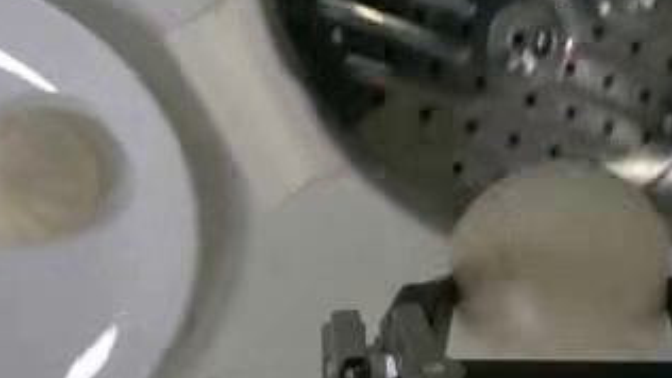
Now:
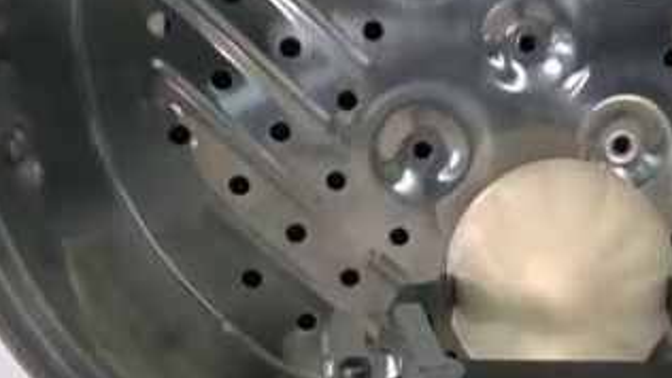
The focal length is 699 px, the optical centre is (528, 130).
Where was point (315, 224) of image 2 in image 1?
[479, 114]
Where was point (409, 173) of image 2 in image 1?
[518, 56]
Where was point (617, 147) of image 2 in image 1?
out of view
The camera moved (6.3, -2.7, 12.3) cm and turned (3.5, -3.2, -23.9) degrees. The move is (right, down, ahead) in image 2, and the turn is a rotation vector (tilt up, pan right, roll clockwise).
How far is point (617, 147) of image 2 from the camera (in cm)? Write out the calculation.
In image 1: out of view, so can't triangulate
Depth ≈ 25.3 cm
